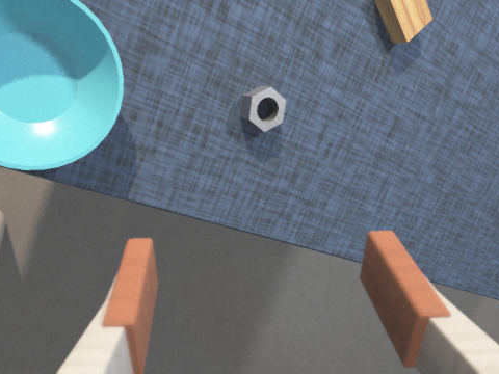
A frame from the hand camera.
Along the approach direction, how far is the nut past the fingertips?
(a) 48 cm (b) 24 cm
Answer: (b)
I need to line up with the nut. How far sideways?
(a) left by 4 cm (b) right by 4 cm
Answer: (b)
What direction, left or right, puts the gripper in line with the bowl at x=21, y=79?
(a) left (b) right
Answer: (a)
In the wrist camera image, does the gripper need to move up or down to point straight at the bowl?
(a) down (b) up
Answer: (b)
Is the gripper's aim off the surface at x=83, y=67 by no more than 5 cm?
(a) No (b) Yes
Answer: (a)
